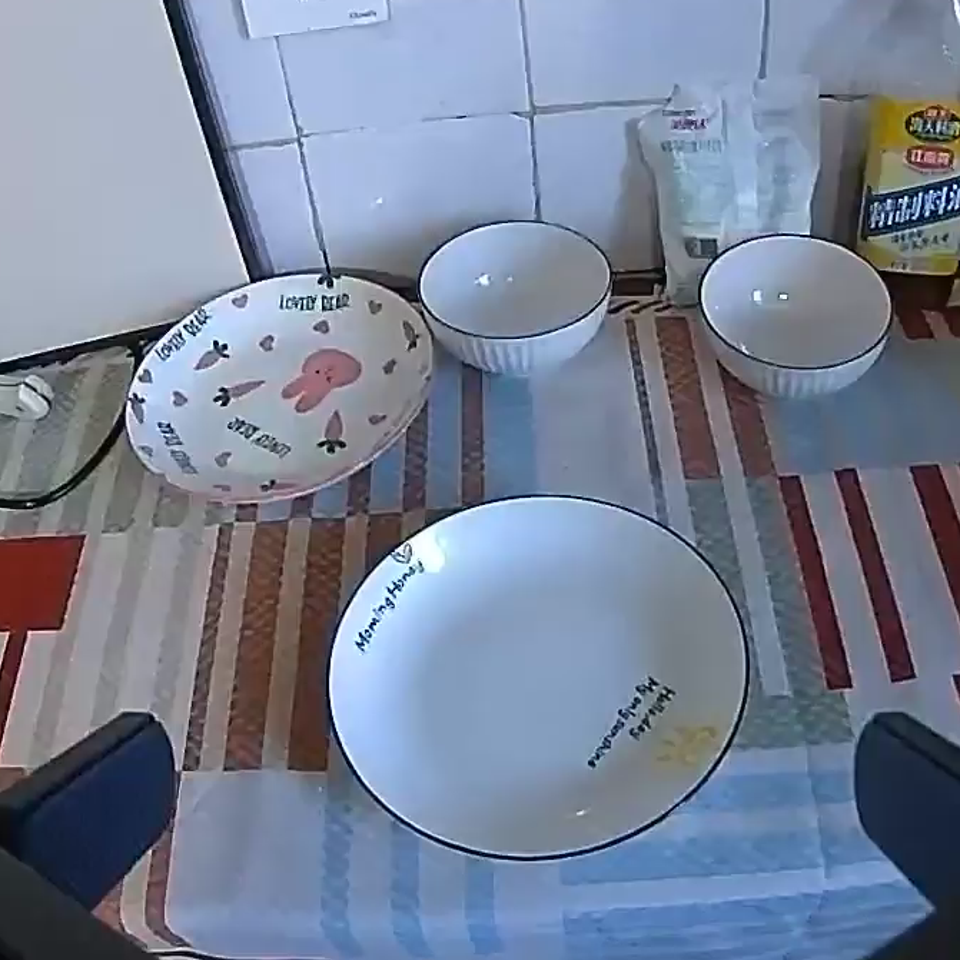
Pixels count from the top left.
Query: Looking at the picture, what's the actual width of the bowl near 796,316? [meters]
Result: 0.117
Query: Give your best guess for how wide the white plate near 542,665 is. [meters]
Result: 0.201
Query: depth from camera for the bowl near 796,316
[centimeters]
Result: 64.9
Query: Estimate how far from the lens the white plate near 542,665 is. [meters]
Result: 0.532
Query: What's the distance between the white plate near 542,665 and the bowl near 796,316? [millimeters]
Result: 279
